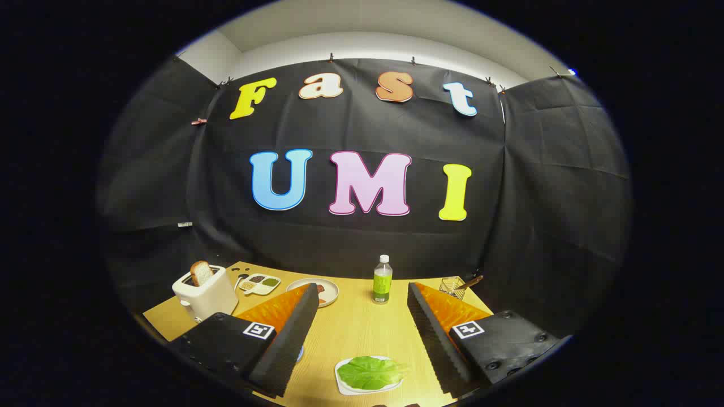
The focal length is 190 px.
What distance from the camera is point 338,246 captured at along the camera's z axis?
82.3 centimetres

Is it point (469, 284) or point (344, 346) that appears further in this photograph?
point (469, 284)

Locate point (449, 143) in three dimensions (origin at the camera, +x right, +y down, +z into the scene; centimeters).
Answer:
(38.8, -36.2, 75.9)

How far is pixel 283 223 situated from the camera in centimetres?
82.2

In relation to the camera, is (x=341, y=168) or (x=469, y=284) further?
(x=341, y=168)

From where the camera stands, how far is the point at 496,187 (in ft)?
2.537

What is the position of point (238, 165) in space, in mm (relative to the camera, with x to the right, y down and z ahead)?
(-692, -279, 799)

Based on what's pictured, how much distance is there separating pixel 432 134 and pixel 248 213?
1018 millimetres

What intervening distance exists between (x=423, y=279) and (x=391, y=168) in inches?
23.17

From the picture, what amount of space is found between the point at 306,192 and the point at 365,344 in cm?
71.4

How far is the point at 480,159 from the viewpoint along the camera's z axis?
759 mm

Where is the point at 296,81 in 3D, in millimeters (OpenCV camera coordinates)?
(-411, -866, 757)

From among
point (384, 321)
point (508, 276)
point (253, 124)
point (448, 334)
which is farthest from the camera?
point (253, 124)

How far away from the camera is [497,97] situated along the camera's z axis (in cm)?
68.9

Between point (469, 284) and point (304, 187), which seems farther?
point (304, 187)

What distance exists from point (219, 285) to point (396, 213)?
74.3 centimetres

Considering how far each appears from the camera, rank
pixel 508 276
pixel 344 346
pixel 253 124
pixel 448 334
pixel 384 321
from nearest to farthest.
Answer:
1. pixel 448 334
2. pixel 344 346
3. pixel 384 321
4. pixel 508 276
5. pixel 253 124

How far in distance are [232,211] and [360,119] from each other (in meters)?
0.859

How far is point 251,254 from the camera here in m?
0.851

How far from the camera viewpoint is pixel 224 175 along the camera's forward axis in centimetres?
80.6

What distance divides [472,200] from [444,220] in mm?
182

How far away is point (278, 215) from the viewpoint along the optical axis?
0.818m

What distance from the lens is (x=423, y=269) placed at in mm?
827
